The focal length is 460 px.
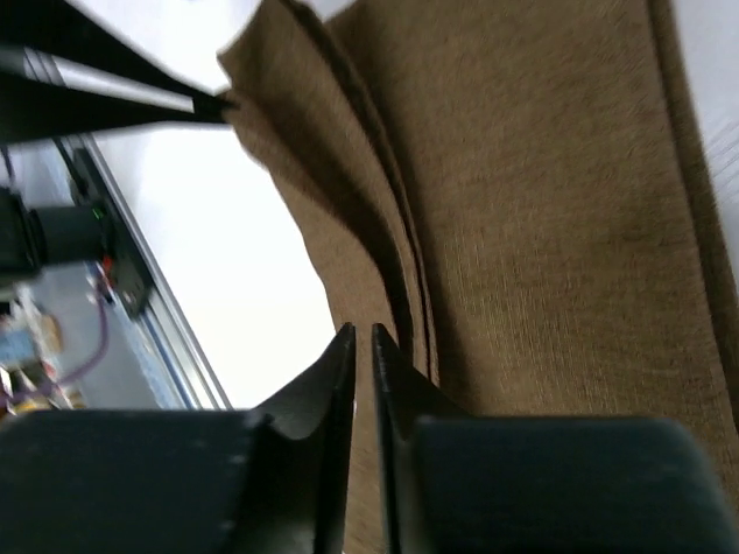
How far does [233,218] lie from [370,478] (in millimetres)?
189

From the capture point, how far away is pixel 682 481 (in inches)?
1.19

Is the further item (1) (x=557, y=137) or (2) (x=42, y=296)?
(2) (x=42, y=296)

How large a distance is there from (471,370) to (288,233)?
0.138m

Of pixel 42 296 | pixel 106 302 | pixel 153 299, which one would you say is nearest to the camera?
pixel 153 299

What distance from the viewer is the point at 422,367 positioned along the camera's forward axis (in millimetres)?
209

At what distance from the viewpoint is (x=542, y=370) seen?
0.567ft

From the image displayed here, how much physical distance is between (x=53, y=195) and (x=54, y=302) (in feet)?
0.652

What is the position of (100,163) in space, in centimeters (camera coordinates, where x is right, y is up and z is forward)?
(-27.5, 11.6, 46.4)

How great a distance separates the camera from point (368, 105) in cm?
19.7

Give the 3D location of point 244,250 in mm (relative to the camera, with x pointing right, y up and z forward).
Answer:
(-85, 18, 311)

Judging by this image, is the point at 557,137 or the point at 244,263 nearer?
the point at 557,137

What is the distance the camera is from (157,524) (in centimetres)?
2.9

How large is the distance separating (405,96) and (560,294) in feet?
0.335

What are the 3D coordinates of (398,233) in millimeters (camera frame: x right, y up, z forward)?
(13, 19, 201)

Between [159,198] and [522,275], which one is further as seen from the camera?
[159,198]

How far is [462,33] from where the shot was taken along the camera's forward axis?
0.171 m

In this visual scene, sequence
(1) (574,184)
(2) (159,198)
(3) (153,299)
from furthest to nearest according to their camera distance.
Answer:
(3) (153,299)
(2) (159,198)
(1) (574,184)

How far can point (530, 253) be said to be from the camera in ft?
0.553

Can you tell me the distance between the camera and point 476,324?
0.615ft

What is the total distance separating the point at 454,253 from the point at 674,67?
9.4 centimetres

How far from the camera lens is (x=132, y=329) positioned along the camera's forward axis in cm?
48.4

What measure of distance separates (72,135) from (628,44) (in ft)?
0.571
